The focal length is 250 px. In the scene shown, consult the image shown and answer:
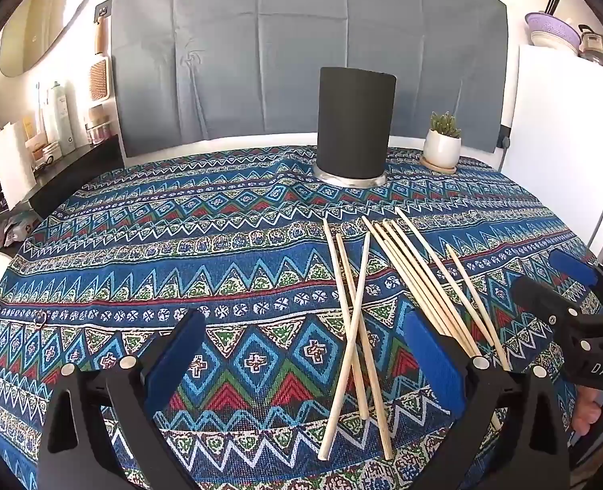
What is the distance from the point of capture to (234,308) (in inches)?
6.65

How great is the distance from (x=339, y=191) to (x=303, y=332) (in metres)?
0.212

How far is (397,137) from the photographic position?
598 mm

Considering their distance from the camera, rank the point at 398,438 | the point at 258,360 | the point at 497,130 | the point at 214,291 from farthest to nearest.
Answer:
the point at 497,130, the point at 214,291, the point at 258,360, the point at 398,438

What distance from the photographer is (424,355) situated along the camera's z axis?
8.5cm

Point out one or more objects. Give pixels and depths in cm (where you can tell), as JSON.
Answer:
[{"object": "white appliance", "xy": [564, 140]}, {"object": "tall black cylindrical holder", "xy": [353, 125], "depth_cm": 28.5}, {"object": "cluttered shelf", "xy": [48, 140]}, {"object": "white pot", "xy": [442, 144], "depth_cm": 39.0}]

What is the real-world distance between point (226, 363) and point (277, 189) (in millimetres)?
227

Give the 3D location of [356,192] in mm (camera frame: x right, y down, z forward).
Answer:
(74, -71, 321)

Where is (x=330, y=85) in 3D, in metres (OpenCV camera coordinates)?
(0.037, -0.206, 0.269)

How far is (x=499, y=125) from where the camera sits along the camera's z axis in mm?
577

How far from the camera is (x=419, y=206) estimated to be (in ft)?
0.958

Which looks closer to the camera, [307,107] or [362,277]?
[362,277]

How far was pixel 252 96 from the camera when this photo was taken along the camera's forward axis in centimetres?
49.1

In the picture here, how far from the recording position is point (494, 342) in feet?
0.438

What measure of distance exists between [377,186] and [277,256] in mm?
201

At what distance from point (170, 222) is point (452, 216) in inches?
13.82

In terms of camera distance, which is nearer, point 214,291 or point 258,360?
point 258,360

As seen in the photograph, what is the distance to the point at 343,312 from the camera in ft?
0.541
